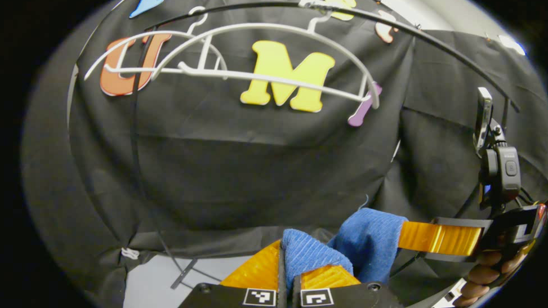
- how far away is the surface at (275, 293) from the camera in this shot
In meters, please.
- 0.058 m.
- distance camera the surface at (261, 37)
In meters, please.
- About 0.524 m.
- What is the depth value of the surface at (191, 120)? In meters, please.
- Its depth is about 0.593 m.
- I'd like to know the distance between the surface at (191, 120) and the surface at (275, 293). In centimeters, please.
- 64.6 cm or so.
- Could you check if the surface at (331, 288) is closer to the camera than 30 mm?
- No.
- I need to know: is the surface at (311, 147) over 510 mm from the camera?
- Yes.
